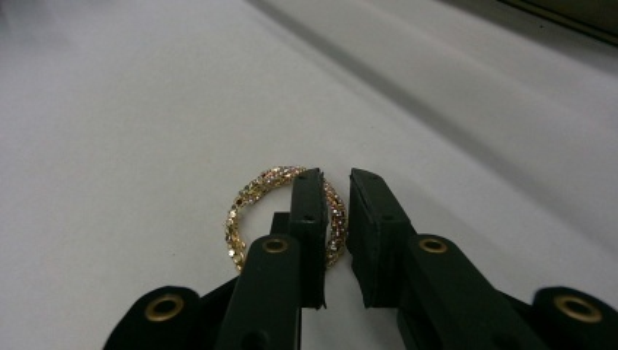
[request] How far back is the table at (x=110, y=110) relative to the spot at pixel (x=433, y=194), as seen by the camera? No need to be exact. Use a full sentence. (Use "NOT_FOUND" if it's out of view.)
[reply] Measured from the camera, the table at (x=110, y=110) sits behind the spot at pixel (x=433, y=194) by 6 cm.
